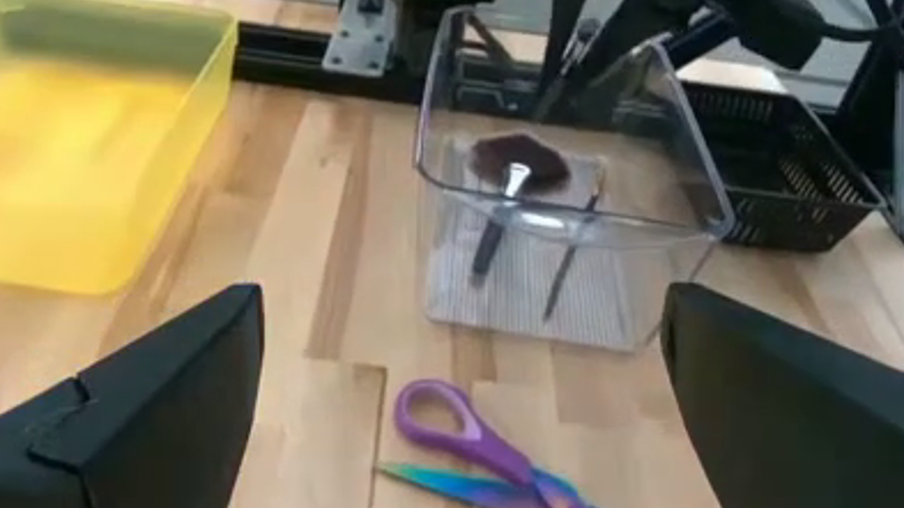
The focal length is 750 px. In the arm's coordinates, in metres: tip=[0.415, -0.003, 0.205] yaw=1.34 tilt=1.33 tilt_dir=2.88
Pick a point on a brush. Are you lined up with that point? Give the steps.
Brush: at (514, 162)
Going straight down, the gripper lands: below the image
Offset right in the image ~ 0.096 m
Offset up in the image ~ 0.374 m
Image right, in the arm's axes = (cos(yaw), sin(yaw)) = (cos(1.34), sin(1.34)) = (0.229, 0.973)
Image up, in the arm's axes = (-sin(yaw), cos(yaw)) = (-0.973, 0.229)
Move = offset right * image right + offset up * image up = 0.096 * (0.229, 0.973) + 0.374 * (-0.973, 0.229) = (-0.342, 0.179) m
Goal = tip + move = (0.415, -0.003) + (-0.342, 0.179) = (0.073, 0.176) m
Distance to move = sqrt((-0.342)**2 + 0.179**2) = 0.386 m
Lined up (within 0.02 m)? 0.386 >= 0.02, so no
